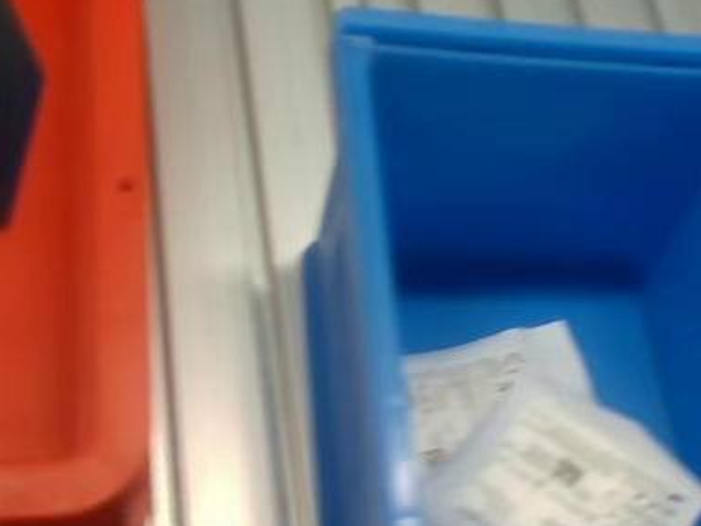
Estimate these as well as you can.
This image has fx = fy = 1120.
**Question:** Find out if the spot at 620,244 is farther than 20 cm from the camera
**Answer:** yes

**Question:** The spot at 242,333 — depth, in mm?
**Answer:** The depth is 413 mm.

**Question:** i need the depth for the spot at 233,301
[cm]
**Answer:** Maybe 41.8 cm.

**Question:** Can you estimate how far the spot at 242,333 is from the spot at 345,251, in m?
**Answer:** It's about 0.087 m.

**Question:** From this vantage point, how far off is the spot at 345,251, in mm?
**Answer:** That's 339 mm.

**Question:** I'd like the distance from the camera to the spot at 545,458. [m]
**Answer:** 0.345 m.

